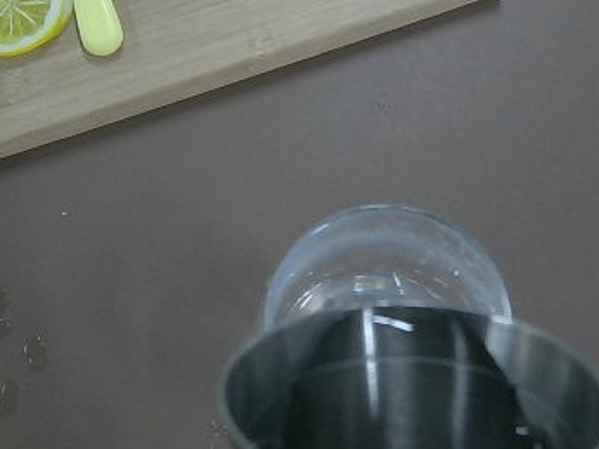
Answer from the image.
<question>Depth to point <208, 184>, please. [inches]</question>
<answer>17 inches</answer>
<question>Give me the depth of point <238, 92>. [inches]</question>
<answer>18 inches</answer>
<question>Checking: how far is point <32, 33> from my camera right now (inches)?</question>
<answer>17 inches</answer>
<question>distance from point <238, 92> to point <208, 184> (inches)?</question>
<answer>2 inches</answer>
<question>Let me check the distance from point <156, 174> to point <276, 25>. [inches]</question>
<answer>4 inches</answer>
